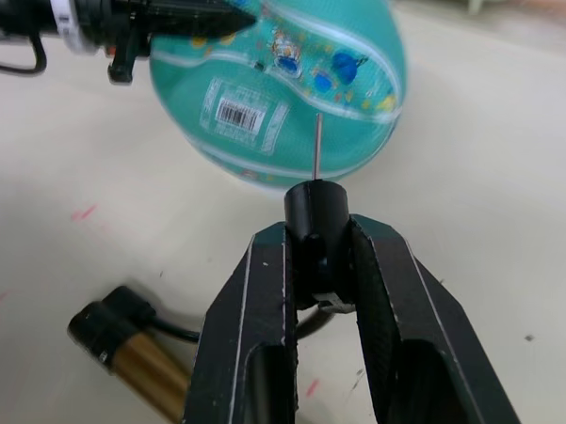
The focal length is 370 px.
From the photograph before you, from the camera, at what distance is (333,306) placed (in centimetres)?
9.3

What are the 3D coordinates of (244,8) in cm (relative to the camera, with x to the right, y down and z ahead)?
(-2.5, -13.1, 23.2)

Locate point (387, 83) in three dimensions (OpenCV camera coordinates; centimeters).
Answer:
(5.9, -7.3, 20.5)

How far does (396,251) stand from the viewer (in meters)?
0.076

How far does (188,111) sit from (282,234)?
17.8 centimetres

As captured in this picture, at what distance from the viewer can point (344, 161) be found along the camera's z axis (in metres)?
0.224

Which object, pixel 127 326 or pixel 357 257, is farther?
pixel 127 326

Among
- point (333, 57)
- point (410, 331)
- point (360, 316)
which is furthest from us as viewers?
point (333, 57)

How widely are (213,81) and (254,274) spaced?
0.639ft

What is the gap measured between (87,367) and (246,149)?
0.572 ft

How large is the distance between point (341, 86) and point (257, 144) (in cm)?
6.0

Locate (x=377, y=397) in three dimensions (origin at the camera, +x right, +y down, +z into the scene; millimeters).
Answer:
(18, 35, 70)

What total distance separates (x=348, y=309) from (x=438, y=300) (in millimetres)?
31

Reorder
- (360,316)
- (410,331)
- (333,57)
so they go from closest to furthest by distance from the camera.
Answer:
(410,331)
(360,316)
(333,57)

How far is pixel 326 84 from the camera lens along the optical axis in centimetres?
21.4

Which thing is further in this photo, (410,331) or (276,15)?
(276,15)

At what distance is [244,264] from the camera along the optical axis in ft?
0.253

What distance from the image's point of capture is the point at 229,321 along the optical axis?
0.064 meters

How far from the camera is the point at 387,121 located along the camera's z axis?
0.214 metres

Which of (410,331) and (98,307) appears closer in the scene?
(410,331)

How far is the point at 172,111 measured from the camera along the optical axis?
0.252 meters

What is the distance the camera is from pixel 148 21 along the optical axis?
0.760 feet

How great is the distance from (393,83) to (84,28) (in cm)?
19.0
